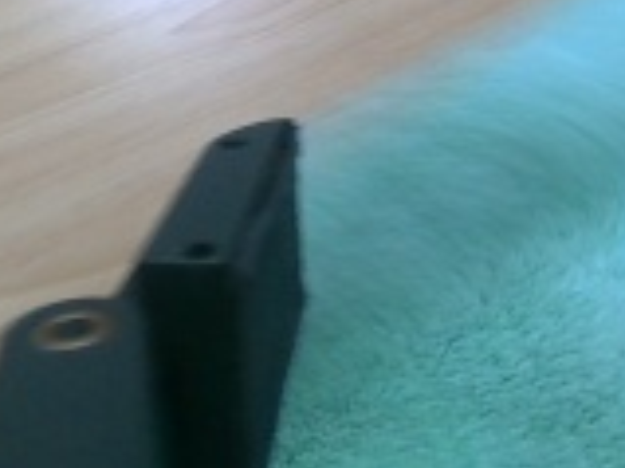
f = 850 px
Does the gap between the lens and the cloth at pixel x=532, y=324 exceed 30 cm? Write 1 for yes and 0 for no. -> 0
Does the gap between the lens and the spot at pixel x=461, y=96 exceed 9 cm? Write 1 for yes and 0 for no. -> 1
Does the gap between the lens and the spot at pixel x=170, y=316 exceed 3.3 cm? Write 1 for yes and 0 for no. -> 1
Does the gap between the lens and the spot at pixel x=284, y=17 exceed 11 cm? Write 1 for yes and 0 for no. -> 1
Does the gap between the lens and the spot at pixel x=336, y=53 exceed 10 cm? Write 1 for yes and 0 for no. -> 1
